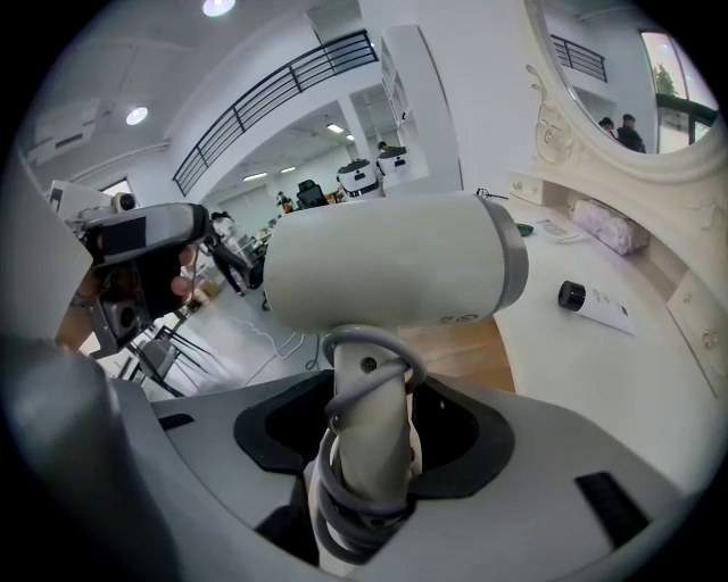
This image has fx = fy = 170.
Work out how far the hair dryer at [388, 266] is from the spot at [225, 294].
My estimate is 4312 millimeters.
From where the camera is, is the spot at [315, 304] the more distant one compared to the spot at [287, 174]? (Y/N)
N
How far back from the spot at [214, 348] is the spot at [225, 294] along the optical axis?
I'd say 1273 millimeters.
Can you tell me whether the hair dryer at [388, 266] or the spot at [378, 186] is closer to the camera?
The hair dryer at [388, 266], I think.
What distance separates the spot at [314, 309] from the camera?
Somewhere near 77 millimeters.
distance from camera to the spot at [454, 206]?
The camera is 73 millimeters from the spot at [454, 206].
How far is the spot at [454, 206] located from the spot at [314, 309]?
Looks like 82 millimeters.
